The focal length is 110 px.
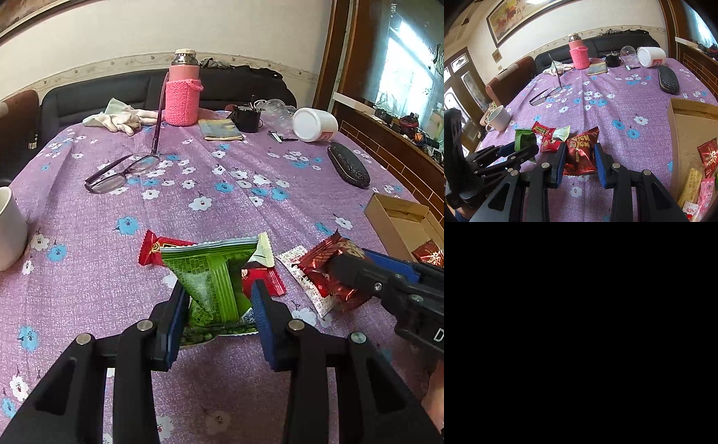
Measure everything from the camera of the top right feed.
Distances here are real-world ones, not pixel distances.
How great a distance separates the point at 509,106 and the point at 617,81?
46.7cm

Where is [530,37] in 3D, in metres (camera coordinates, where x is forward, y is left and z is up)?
(1.265, 0.832, 1.372)

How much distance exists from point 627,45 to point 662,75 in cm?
118.0

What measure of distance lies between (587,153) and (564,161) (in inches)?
1.06

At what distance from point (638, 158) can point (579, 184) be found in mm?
98

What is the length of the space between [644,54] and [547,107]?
1.324ft

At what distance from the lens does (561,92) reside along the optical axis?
1.158 feet

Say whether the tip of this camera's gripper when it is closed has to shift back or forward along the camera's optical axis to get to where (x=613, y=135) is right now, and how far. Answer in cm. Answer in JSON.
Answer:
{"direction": "forward", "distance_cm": 4.7}

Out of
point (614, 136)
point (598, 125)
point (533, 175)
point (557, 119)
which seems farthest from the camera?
point (557, 119)

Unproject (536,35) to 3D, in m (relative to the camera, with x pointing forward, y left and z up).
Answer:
(1.233, 0.719, 1.371)

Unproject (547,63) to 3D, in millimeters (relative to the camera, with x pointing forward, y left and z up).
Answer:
(1378, 473, 814)

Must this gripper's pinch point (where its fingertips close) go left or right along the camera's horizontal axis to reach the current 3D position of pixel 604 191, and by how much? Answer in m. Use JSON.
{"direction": "right", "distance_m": 0.035}

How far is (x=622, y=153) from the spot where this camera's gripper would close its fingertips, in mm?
73

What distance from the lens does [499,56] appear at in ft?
4.95

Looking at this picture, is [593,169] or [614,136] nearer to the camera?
[593,169]

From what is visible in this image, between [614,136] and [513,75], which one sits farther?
[513,75]

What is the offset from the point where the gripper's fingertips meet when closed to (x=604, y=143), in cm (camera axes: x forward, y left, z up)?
(4.3, -4.1, -0.7)

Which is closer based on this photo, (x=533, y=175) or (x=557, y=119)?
(x=533, y=175)

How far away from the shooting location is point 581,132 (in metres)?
0.20

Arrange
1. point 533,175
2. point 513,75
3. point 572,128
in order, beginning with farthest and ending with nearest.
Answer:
1. point 513,75
2. point 572,128
3. point 533,175

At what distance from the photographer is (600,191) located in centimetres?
12.0

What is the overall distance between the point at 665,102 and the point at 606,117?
0.508ft

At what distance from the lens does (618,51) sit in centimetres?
107.0

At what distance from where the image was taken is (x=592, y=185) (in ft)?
0.43

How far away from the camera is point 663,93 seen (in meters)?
0.21

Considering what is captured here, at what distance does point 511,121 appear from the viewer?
1.016 ft

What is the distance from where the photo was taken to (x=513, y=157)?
11.0 cm
